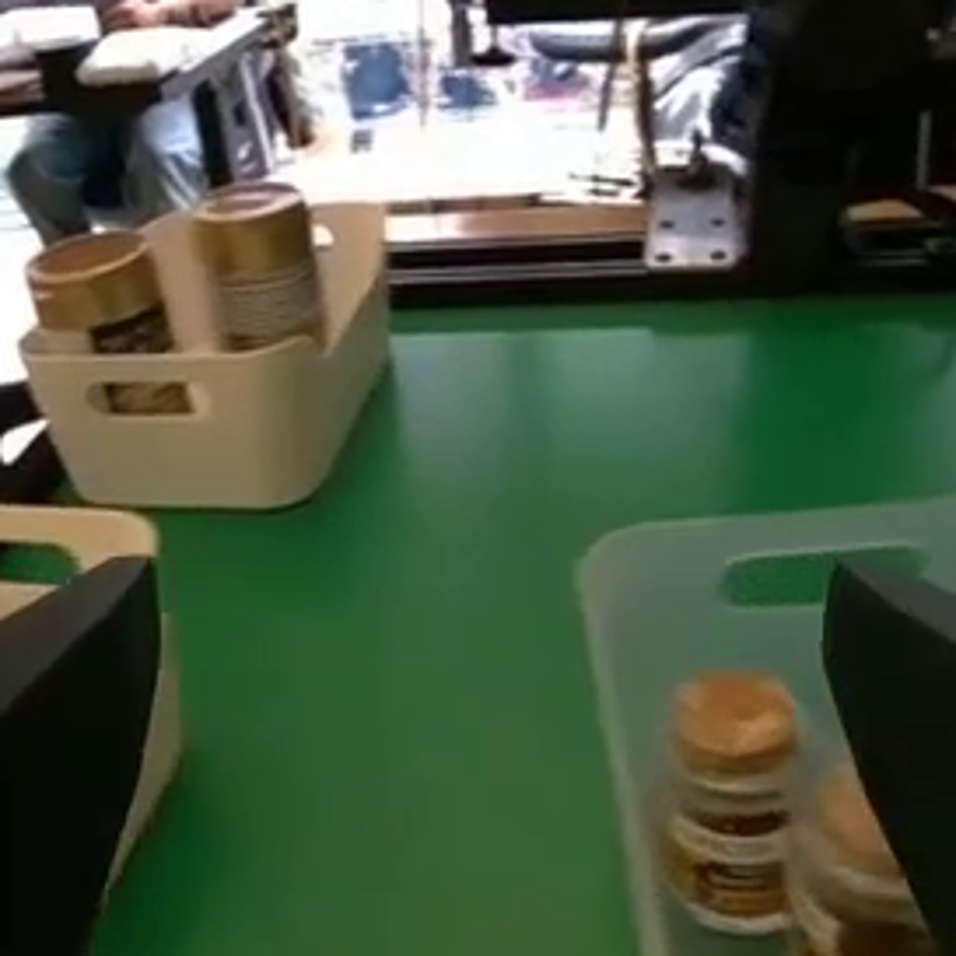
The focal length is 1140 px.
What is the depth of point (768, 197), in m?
0.629
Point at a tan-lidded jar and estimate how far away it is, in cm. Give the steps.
Location: (733, 705)
Opposite edges: (721, 929), (736, 674)
Size in the image = sqrt((736 - 721)**2 + (929 - 674)**2) = 255 px
Actual size ~ 6.5 cm
Depth = focal length * actual size / size in the image = 1140 * 6.5 / 255 = 29.1 cm
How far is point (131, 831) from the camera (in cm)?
34.6
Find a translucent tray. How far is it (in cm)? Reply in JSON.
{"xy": [702, 590], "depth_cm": 32.1}
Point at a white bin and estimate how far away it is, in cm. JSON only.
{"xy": [243, 453], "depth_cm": 49.1}
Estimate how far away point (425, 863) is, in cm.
33.2
